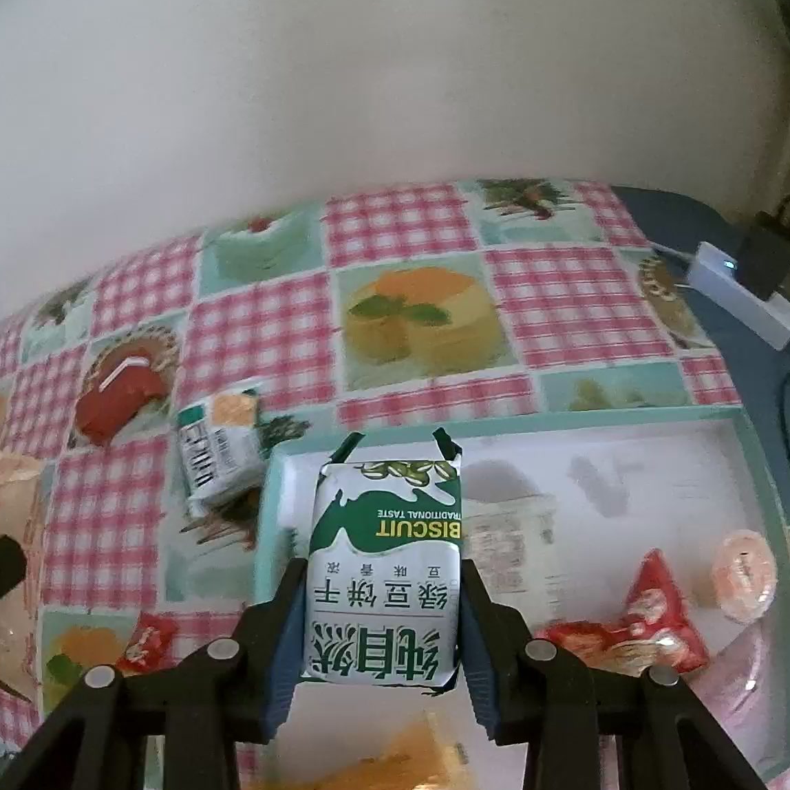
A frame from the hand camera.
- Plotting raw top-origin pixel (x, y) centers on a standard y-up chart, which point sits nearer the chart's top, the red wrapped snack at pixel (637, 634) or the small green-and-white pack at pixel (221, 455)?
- The red wrapped snack.
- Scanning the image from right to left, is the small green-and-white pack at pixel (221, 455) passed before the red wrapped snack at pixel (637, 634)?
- No.
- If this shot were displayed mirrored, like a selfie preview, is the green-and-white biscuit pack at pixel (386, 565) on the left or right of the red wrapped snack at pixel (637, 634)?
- Right.
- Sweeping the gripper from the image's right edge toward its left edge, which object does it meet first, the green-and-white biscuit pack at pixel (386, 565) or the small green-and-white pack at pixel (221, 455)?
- The green-and-white biscuit pack.
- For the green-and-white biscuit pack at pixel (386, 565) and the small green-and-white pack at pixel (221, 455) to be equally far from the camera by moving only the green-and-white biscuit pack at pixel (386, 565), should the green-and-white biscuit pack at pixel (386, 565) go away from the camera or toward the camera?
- Away from the camera.
